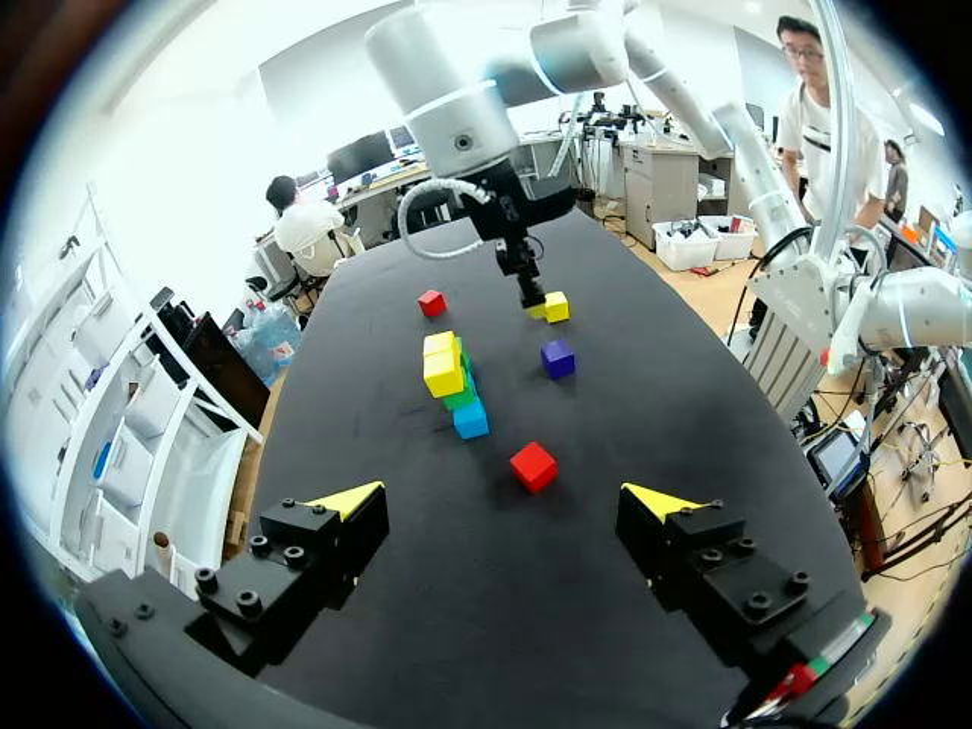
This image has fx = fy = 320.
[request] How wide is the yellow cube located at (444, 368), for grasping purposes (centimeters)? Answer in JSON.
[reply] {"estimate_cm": 3.5}
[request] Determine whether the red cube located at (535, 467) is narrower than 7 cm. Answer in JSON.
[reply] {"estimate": true}
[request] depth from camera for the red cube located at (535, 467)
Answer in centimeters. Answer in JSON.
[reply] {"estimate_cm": 27.2}
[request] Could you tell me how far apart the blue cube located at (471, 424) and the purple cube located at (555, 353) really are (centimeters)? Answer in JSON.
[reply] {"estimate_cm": 12.4}
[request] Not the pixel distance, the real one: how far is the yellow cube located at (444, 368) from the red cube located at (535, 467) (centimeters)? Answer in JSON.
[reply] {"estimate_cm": 12.1}
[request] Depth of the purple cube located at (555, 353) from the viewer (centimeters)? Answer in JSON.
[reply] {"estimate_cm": 36.0}
